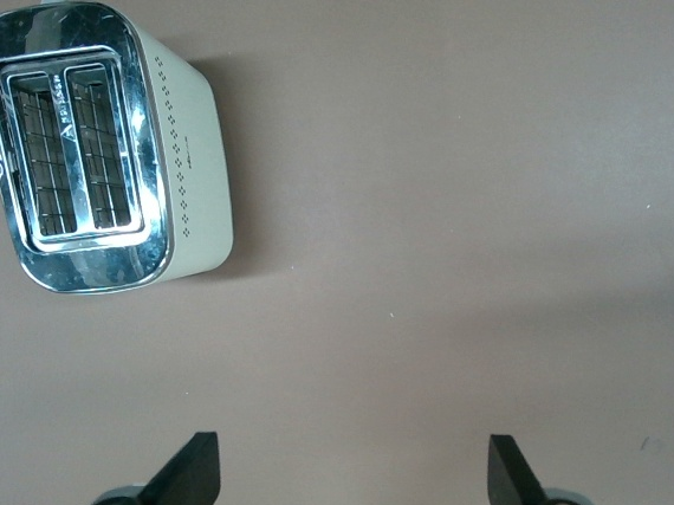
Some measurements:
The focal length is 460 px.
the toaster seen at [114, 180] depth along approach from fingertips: 29cm
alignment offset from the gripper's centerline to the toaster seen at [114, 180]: 25cm to the left, 14cm up
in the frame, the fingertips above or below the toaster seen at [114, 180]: below
